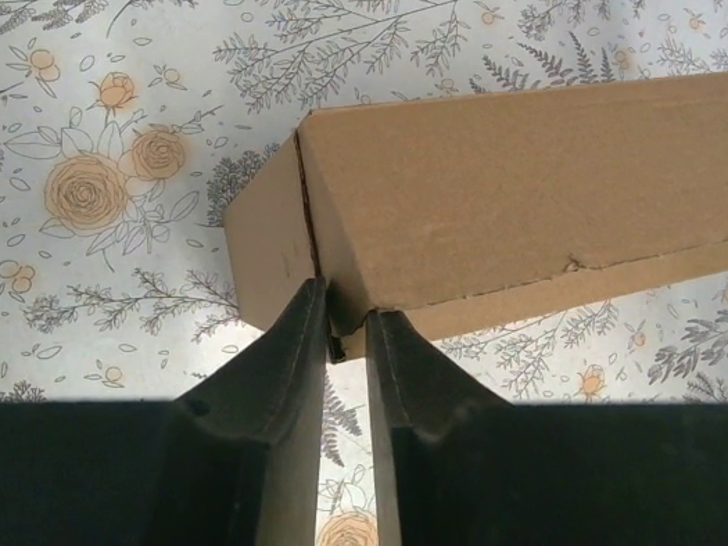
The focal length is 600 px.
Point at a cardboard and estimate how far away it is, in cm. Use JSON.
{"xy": [491, 209], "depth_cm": 15.2}
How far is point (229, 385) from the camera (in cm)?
8.5
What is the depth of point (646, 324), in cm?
40.2
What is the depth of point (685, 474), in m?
0.03
